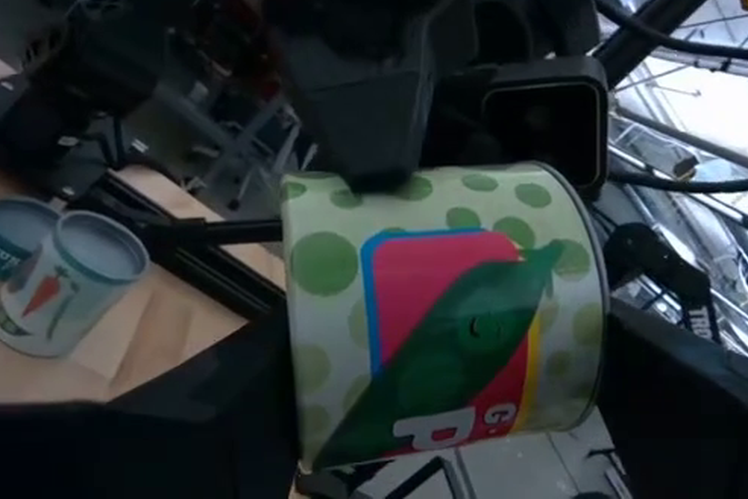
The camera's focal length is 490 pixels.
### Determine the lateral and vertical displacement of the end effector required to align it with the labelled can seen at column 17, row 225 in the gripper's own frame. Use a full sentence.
In the end effector's frame, pointing the fingers straight at the labelled can seen at column 17, row 225 calls for a shift of 30.5 cm left and 6.4 cm down.

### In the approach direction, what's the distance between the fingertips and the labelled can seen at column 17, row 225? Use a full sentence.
Counting only the direction the gripper points, the labelled can seen at column 17, row 225 is ahead of the jaw tips by 24.2 cm.

